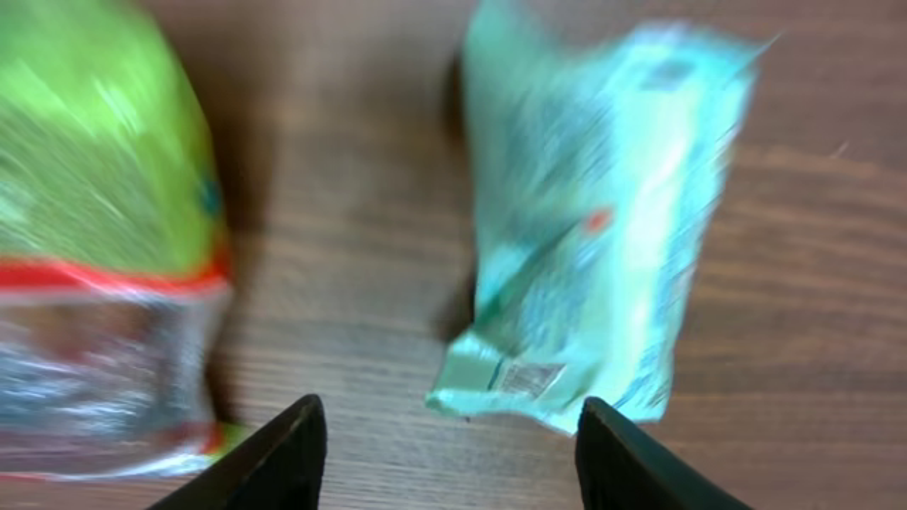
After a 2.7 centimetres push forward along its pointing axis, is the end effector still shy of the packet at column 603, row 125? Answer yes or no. yes
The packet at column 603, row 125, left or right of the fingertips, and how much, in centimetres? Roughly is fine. right: 4 centimetres
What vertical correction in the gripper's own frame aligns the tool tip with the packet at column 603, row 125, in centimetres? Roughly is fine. up: 5 centimetres
